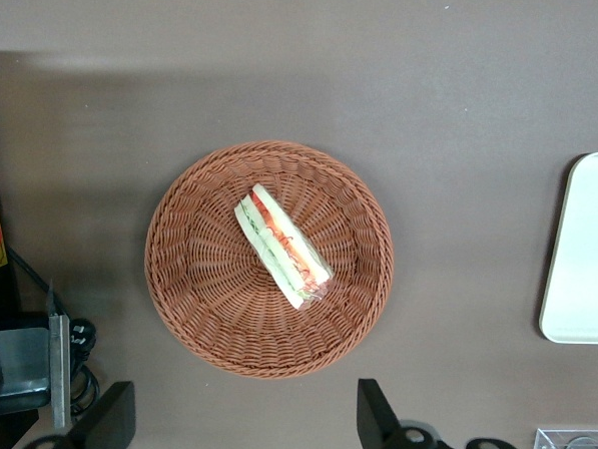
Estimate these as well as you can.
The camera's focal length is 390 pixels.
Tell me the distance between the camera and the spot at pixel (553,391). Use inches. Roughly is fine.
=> That's 22 in.
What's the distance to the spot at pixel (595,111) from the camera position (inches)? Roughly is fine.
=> 19 in or so.
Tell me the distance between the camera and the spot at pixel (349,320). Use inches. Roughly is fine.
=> 19 in or so.
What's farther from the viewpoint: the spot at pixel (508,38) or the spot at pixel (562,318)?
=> The farther one is the spot at pixel (562,318).
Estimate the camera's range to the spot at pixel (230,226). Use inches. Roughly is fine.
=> Close to 19 in.
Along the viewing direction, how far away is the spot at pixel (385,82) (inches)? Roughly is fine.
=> Somewhere near 19 in.
